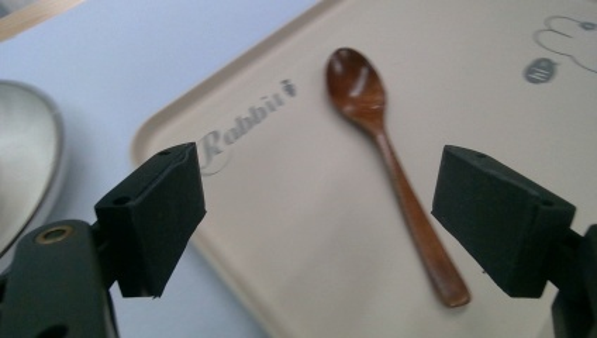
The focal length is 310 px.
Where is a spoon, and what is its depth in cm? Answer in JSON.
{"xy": [355, 86], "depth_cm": 21.7}
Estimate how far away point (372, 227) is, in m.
0.18
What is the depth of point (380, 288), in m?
0.16
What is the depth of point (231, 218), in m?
0.19
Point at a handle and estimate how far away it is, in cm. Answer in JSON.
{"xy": [451, 288], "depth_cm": 15.6}
